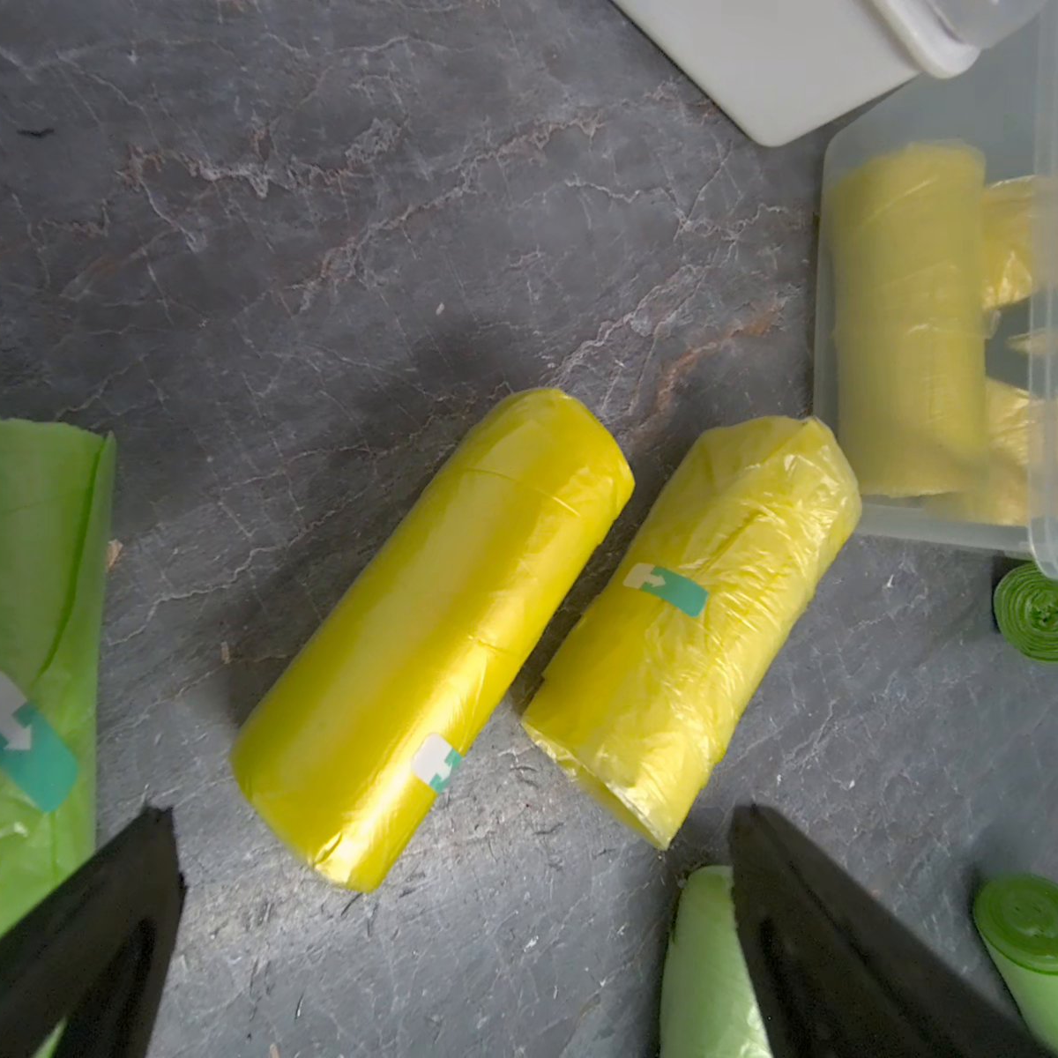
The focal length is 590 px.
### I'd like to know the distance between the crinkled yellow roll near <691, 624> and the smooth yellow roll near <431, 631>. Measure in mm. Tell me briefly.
85 millimetres or so.

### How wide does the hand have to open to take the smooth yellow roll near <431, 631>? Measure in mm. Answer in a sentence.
I'd say 48 millimetres.

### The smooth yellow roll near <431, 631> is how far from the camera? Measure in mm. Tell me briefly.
Looks like 150 millimetres.

